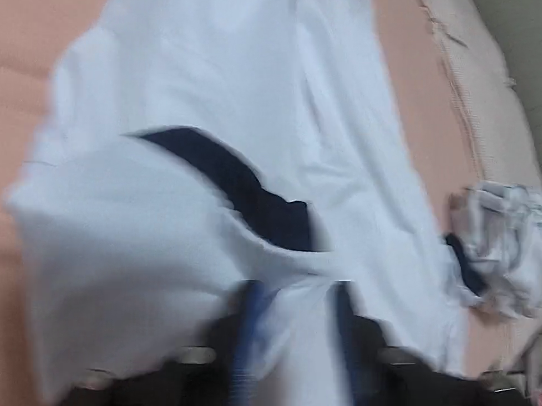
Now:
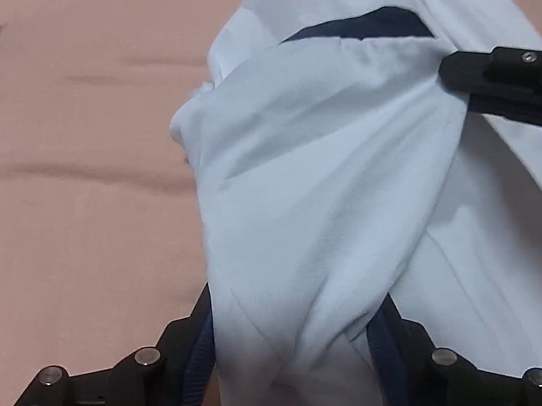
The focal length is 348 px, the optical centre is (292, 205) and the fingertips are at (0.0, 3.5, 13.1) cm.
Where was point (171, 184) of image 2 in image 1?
out of view
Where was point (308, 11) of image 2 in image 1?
[171, 31]
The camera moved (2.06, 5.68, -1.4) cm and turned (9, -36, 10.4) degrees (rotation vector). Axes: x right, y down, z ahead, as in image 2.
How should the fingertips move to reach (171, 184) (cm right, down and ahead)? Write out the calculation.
In image 1: out of view, so can't triangulate
Estimated depth ≈ 14.1 cm
Right of the camera ≈ -5.1 cm
Down from the camera ≈ -0.9 cm
From the fingertips = (right, down, depth) − fingertips = (-5.1, -0.9, 14.1) − (0.0, 3.5, 13.1) = (-5.1, -4.4, 1.0) cm
Between the fingers? no
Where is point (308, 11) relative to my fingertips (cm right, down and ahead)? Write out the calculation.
In image 1: (171, 31)
Lens distortion: too large to triangulate
Estimated depth ≈ 17.2 cm
Right of the camera ≈ 0.9 cm
Down from the camera ≈ -10.8 cm
From the fingertips = (right, down, depth) − fingertips = (0.9, -10.8, 17.2) − (0.0, 3.5, 13.1) = (0.9, -14.3, 4.1) cm
Between the fingers? no
